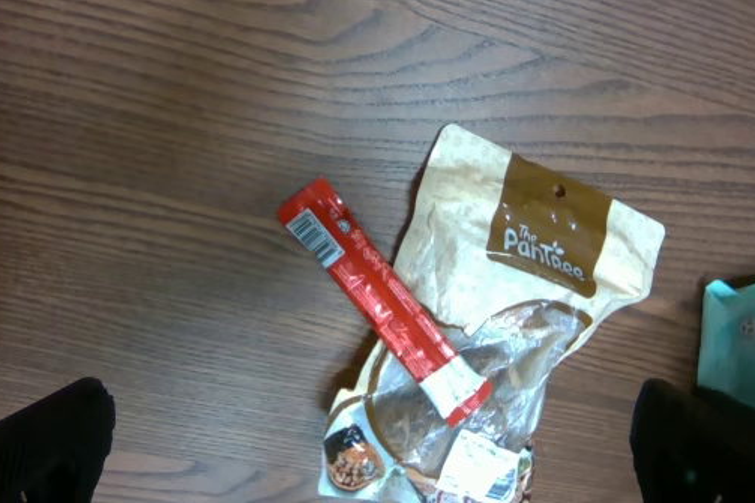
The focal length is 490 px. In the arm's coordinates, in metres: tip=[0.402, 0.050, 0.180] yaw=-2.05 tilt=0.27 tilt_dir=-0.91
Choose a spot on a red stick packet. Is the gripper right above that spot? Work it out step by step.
Red stick packet: at (314, 215)
Where the gripper would land: (327, 228)
Gap right in the picture ≈ -0.007 m
Gap up in the picture ≈ 0.007 m
Picture right, in the arm's axes = (cos(yaw), sin(yaw)) = (cos(-2.05), sin(-2.05)) = (-0.461, -0.887)
Picture up, in the arm's axes = (-sin(yaw), cos(yaw)) = (0.887, -0.461)
Move = gap right · picture right + gap up · picture up = -0.007 · (-0.461, -0.887) + 0.007 · (0.887, -0.461) = (0.009, 0.003) m
New position = tip + move = (0.402, 0.050) + (0.009, 0.003) = (0.411, 0.053) m
Distance to move = √(0.009² + 0.003²) = 0.009 m
Lined up (within 0.02 m)? 0.009 < 0.02, so yes
